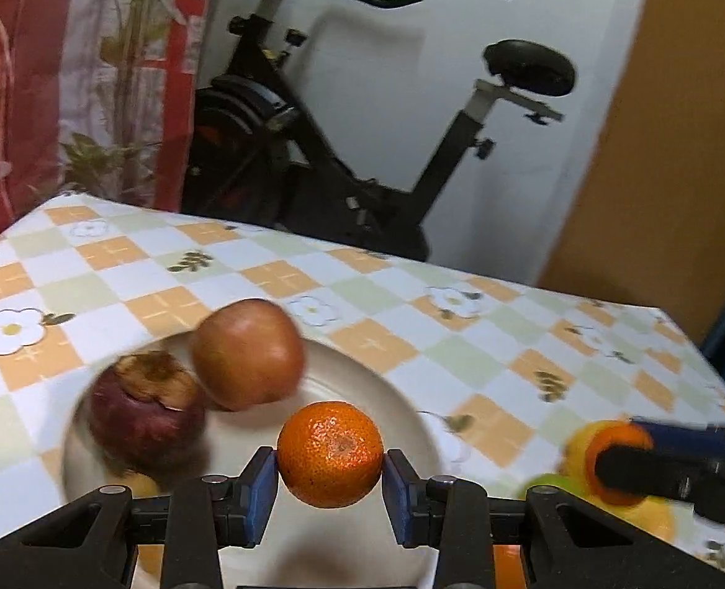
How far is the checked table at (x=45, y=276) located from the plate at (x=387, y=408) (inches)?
Looks like 11.7 inches.

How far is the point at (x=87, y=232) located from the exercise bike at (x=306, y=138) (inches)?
Looks like 30.7 inches.

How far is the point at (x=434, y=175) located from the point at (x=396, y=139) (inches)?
Looks like 13.4 inches.

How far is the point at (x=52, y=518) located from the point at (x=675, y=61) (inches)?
Looks like 31.1 inches.

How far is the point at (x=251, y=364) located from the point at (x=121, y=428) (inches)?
Looks like 3.0 inches.

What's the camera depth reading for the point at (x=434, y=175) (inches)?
Close to 40.7 inches.

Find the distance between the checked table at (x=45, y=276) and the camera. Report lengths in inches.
Roughly 12.8 inches from the viewpoint.

